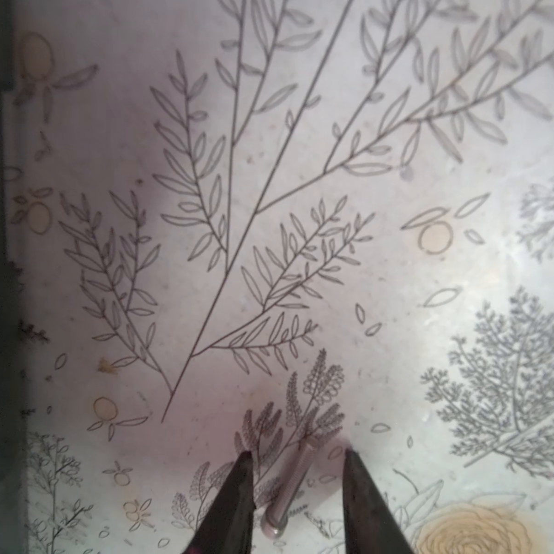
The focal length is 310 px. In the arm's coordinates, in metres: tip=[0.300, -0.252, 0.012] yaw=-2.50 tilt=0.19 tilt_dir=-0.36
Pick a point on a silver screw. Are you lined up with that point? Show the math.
Silver screw: at (274, 520)
Spot straight below the gripper: (303, 463)
Gap right in the image ≈ -0.009 m
Gap up in the image ≈ -0.018 m
Image right, in the arm's axes = (cos(yaw), sin(yaw)) = (cos(-2.50), sin(-2.50)) = (-0.801, -0.598)
Image up, in the arm's axes = (-sin(yaw), cos(yaw)) = (0.598, -0.801)
Move = gap right × image right + gap up × image up = -0.009 × (-0.801, -0.598) + (-0.018) × (0.598, -0.801) = (-0.004, 0.020) m
Target = tip + move = (0.300, -0.252) + (-0.004, 0.020) = (0.296, -0.232) m
Length of the move = √((-0.004)² + 0.020²) = 0.02040 m
Lined up (within 0.02 m)? 0.02040 ≥ 0.02, so no
